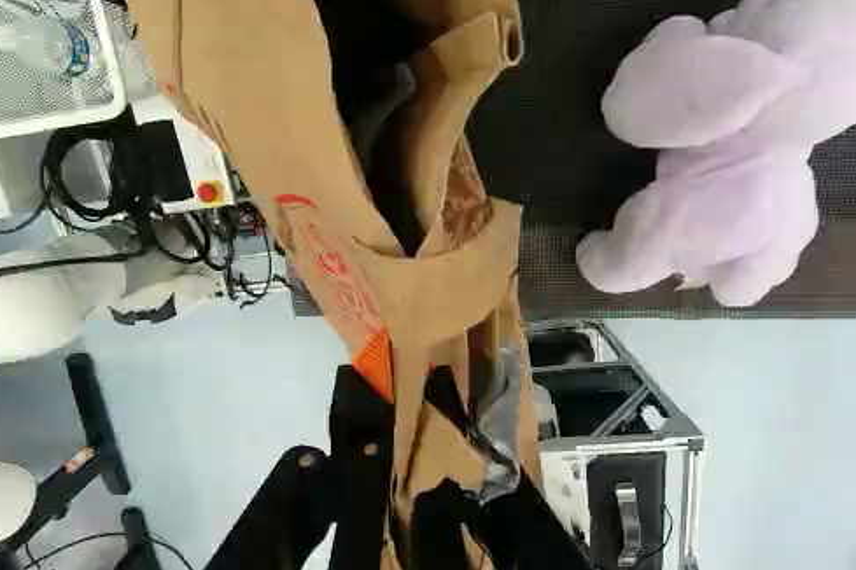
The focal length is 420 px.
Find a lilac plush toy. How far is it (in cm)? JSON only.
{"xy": [821, 49], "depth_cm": 25.3}
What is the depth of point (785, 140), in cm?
30.3
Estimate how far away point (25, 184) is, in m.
0.63
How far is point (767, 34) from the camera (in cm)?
27.0
